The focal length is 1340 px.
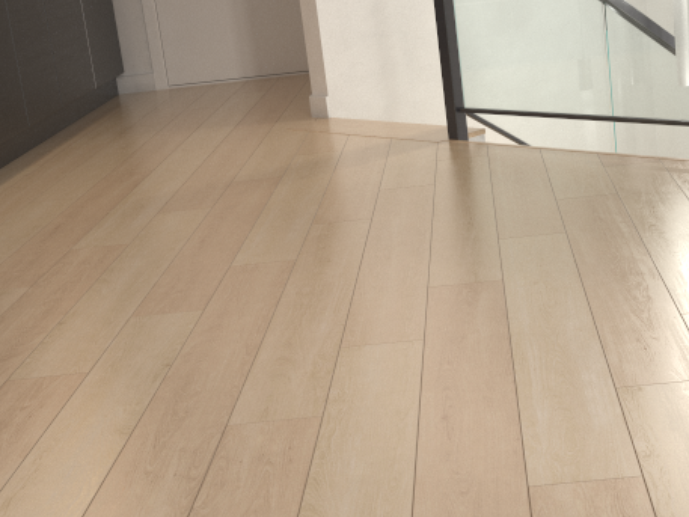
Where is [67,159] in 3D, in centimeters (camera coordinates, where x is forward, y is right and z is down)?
(559, -114, -41)

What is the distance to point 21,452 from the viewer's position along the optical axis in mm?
2505

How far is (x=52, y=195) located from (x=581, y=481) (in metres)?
3.19

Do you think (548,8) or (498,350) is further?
(548,8)

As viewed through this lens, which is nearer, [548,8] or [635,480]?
[635,480]

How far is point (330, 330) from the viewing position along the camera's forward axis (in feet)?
9.71

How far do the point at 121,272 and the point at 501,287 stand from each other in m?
1.13

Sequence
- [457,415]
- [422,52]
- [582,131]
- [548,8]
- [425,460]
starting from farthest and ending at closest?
[422,52] > [582,131] > [548,8] > [457,415] > [425,460]

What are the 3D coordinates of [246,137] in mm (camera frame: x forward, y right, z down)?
(5553, -402, -499)

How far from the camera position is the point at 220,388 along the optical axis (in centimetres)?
270

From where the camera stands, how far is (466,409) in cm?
242

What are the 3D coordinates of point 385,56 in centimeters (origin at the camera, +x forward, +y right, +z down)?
(595, 18, -90)

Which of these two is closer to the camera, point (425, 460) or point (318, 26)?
point (425, 460)

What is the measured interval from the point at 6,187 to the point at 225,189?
1.01 m

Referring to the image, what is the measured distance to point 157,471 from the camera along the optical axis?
7.67ft

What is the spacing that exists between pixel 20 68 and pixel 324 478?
3.96 metres

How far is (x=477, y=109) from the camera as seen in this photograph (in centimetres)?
484

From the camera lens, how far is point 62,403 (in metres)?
2.74

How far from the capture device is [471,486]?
83.1 inches

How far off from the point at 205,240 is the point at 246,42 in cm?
360

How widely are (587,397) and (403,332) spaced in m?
0.59

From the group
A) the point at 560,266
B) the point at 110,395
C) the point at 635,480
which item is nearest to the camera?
the point at 635,480

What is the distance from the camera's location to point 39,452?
2.49 meters
